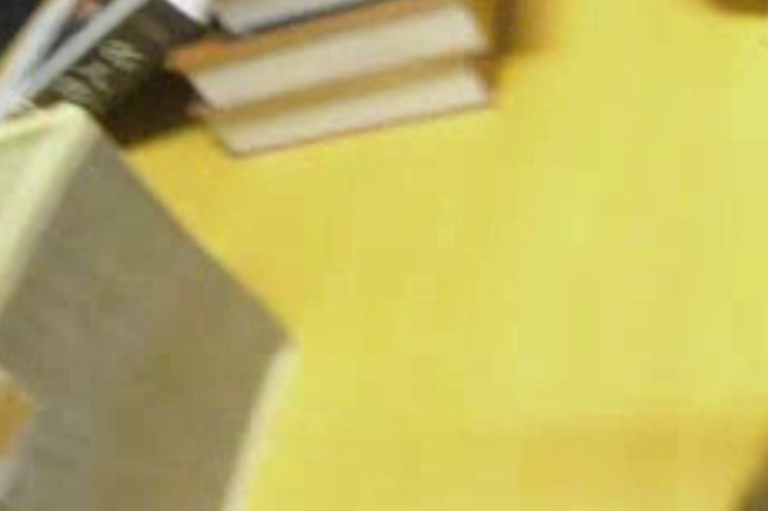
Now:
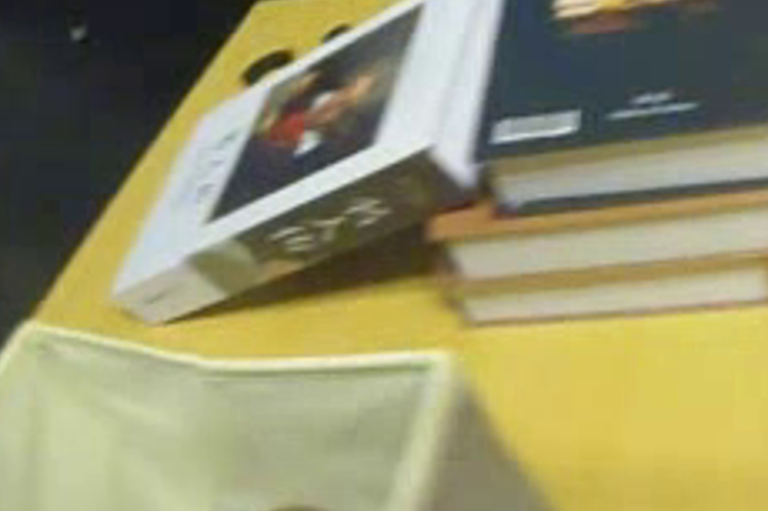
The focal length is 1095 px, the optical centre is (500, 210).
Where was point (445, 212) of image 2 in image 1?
[182, 45]
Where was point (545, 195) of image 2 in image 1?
[260, 19]
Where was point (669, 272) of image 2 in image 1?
[383, 82]
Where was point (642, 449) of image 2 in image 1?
[362, 250]
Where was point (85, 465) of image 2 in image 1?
out of view
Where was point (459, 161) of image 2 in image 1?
out of view
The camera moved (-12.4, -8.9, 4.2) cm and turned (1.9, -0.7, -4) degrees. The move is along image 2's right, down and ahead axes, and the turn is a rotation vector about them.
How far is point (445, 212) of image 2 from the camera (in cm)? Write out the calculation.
Match in image 1: (182, 45)
Lens distortion: too large to triangulate
Depth ≈ 50.9 cm
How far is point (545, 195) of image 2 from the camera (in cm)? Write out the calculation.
Match in image 1: (260, 19)
Lens distortion: too large to triangulate
Depth ≈ 48.7 cm
